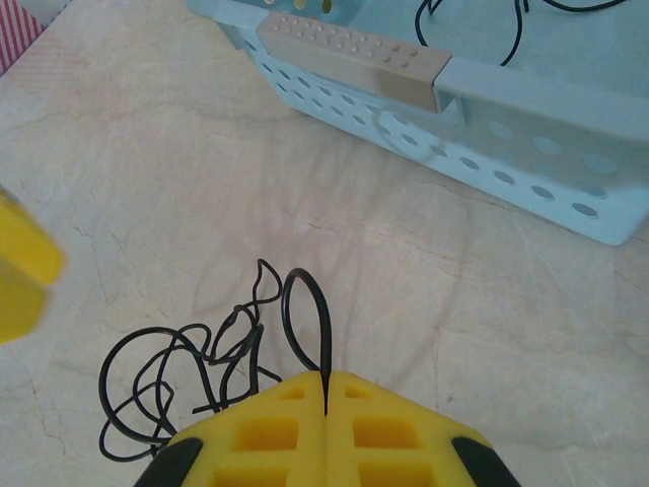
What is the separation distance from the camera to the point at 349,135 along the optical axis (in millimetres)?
221

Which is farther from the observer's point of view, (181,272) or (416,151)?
(181,272)

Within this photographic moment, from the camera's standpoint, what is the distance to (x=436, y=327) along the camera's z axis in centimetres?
16.1

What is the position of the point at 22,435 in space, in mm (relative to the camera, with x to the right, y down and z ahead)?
(-170, 109, 227)

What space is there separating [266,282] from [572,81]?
0.17m

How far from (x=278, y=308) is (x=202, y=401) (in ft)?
0.19

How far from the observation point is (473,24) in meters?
0.21

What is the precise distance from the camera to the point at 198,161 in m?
0.27

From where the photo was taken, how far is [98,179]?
0.997 feet

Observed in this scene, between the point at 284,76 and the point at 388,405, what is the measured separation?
175 mm

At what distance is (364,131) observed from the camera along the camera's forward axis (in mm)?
200

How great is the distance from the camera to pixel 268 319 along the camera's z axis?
0.637 feet

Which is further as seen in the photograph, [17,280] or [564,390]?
[564,390]

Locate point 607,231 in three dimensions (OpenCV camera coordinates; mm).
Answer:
(100, -5, 137)

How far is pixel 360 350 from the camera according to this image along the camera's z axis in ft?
0.56

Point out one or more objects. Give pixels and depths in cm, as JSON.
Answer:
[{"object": "basket", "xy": [507, 101], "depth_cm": 9.6}]

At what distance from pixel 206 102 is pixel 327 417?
269 millimetres

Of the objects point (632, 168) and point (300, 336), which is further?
point (300, 336)
